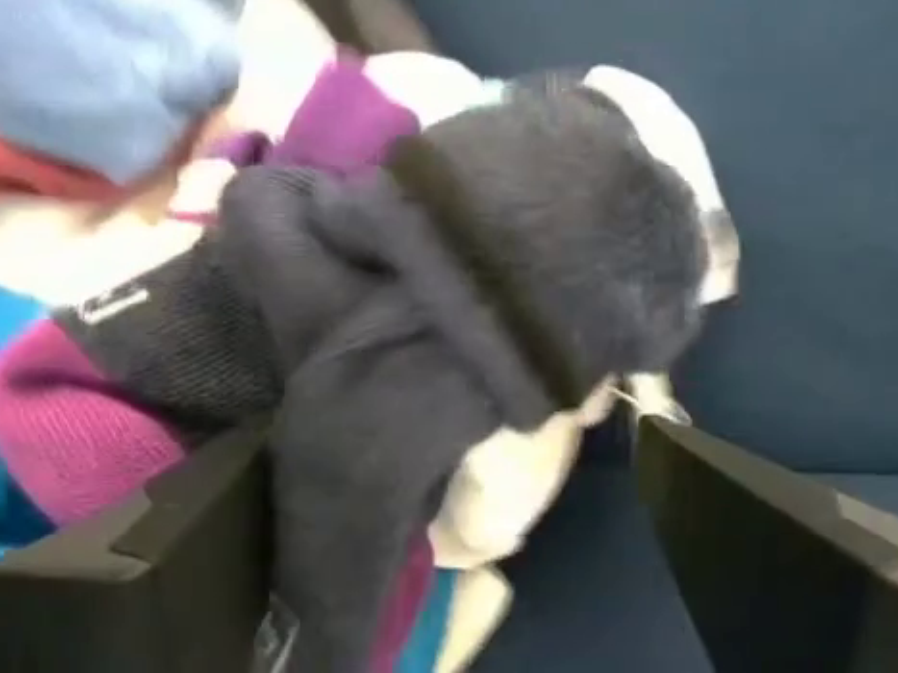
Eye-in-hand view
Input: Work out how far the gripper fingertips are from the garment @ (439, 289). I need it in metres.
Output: 0.042m
